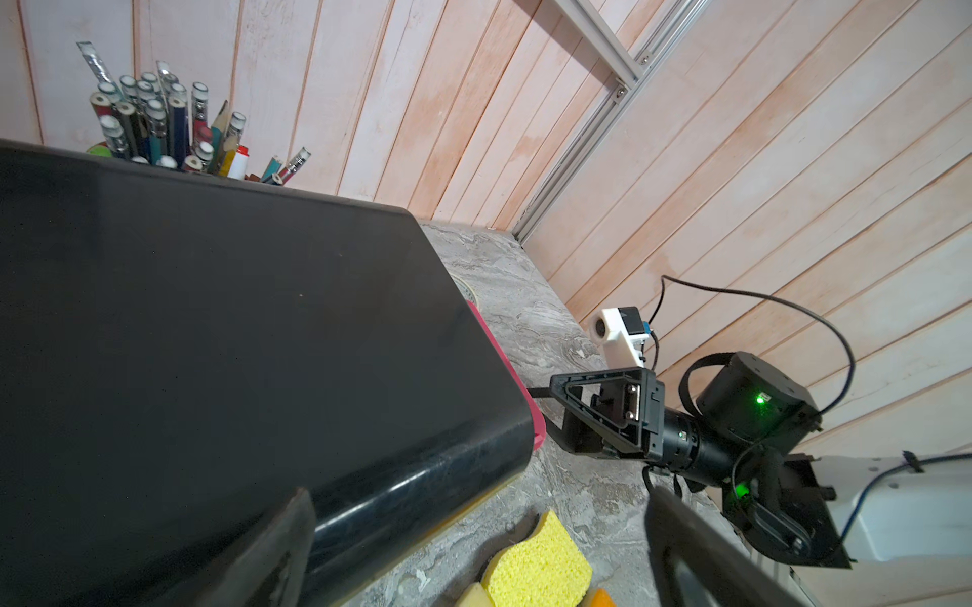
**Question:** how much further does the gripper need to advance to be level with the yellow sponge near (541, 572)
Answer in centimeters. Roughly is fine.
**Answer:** 11cm along the approach axis.

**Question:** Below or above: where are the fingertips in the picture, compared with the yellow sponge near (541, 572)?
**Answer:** The fingertips appear above the yellow sponge near (541, 572) in the picture.

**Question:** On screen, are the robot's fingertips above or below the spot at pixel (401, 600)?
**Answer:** In the picture, the robot's fingertips are above the spot at pixel (401, 600).

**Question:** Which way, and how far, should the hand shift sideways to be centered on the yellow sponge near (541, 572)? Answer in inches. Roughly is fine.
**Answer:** Roughly 2in right.

